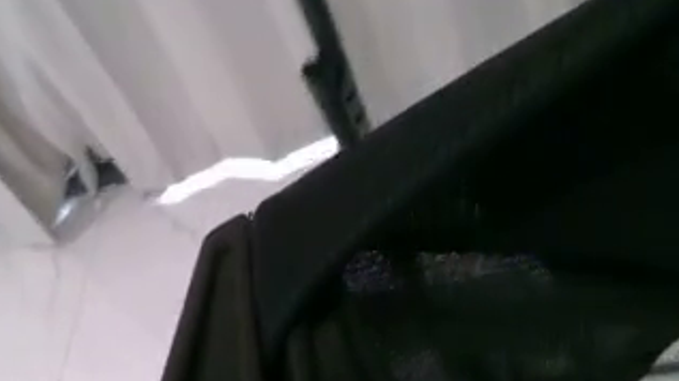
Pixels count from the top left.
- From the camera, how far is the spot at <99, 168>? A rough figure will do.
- 166 centimetres or so.
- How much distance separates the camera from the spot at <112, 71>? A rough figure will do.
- It's about 137 centimetres away.
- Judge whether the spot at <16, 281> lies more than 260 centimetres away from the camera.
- No.
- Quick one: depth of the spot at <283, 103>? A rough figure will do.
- It's roughly 147 centimetres from the lens.
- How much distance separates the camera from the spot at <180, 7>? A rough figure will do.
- That's 129 centimetres.
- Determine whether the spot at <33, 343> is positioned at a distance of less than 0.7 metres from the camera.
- No.
